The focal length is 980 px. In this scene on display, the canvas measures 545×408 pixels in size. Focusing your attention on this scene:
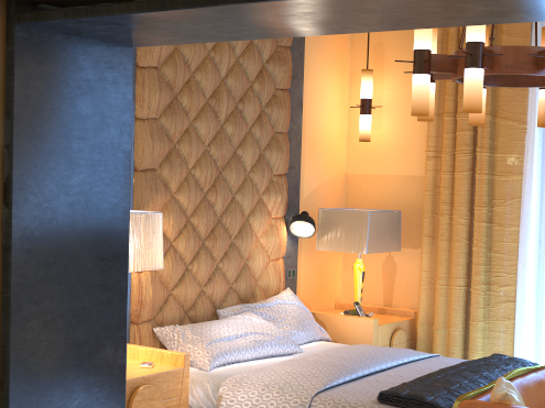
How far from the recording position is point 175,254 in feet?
19.3

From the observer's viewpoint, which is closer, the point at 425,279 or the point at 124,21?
the point at 124,21

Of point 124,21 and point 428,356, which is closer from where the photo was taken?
point 124,21

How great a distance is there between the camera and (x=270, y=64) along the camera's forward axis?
660 centimetres

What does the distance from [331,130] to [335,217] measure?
2.84ft

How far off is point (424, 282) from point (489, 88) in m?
1.44

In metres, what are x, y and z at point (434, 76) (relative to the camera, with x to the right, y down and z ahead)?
(0.84, -0.66, 5.06)

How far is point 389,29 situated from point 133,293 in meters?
2.93

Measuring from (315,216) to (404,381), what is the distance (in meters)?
2.29

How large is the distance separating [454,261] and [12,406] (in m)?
4.02

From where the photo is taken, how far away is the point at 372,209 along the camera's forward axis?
23.6 ft

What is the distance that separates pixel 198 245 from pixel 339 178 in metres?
1.83

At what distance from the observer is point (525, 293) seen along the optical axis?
21.5 ft

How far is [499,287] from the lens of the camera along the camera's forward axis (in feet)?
22.0

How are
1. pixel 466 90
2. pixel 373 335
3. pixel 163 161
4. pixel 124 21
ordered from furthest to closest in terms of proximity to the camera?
pixel 373 335, pixel 163 161, pixel 466 90, pixel 124 21

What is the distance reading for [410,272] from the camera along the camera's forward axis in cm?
726

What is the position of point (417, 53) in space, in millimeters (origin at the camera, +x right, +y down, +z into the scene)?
(701, -726, 4709)

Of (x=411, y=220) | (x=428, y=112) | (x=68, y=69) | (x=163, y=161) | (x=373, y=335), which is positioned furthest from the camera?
(x=411, y=220)

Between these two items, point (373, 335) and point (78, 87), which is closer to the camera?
point (78, 87)

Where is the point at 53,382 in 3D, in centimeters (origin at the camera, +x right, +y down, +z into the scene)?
(-80, 65, 360)

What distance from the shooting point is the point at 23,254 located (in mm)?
3470

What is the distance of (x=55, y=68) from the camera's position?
3.56 metres

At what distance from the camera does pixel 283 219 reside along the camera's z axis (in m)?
6.80
